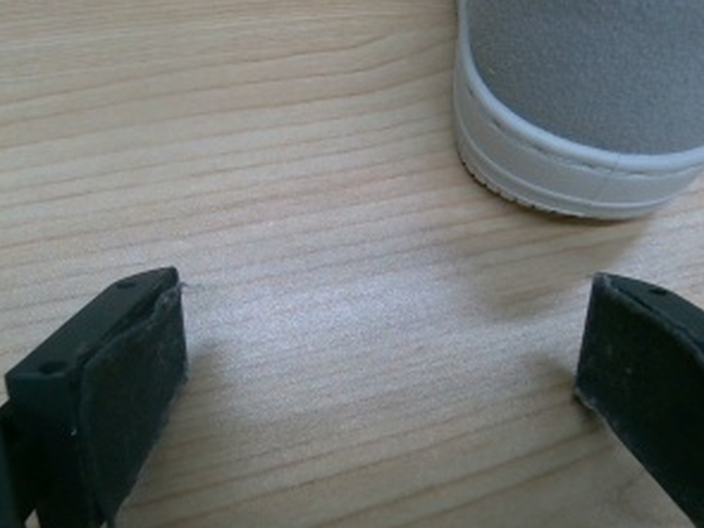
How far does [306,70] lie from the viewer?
0.15m

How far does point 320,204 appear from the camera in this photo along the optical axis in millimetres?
124

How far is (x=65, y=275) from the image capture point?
0.11 meters

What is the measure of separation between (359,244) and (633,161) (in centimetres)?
5.8

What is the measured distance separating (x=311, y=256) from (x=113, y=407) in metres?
0.06

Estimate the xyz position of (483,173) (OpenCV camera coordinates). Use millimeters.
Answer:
(30, -21, 122)

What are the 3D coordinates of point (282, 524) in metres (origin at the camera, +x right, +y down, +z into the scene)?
(-0.012, 0.046, 0.091)

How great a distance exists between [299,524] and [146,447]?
3.2cm

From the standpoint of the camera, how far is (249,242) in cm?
11.8

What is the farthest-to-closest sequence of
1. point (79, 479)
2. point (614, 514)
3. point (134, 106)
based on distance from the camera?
point (134, 106) > point (614, 514) > point (79, 479)

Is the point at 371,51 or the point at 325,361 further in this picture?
the point at 371,51

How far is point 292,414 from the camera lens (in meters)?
0.10

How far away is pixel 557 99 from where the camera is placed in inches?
3.86

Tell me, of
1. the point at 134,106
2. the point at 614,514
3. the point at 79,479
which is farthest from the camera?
the point at 134,106

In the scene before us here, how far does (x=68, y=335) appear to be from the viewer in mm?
66

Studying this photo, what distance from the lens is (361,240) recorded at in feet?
0.39

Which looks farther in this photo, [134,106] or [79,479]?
[134,106]

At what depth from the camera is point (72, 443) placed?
2.33 inches

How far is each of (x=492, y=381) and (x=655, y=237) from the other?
0.181ft

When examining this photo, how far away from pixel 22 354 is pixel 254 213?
57 millimetres

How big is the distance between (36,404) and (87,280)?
6.0cm

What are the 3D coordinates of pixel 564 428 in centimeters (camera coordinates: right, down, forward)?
(4.1, 3.2, 10.1)
